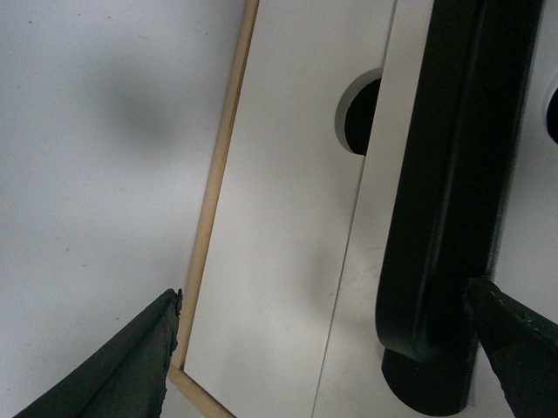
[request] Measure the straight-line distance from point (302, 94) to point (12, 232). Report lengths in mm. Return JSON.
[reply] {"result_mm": 159}
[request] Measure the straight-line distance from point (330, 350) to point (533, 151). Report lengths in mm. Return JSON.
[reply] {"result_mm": 103}
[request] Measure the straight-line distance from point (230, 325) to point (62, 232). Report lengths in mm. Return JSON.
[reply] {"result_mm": 102}
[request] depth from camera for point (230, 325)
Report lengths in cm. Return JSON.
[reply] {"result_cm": 19.4}
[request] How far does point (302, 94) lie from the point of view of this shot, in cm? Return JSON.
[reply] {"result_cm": 18.1}
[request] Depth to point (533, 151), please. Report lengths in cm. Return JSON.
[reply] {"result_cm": 10.6}
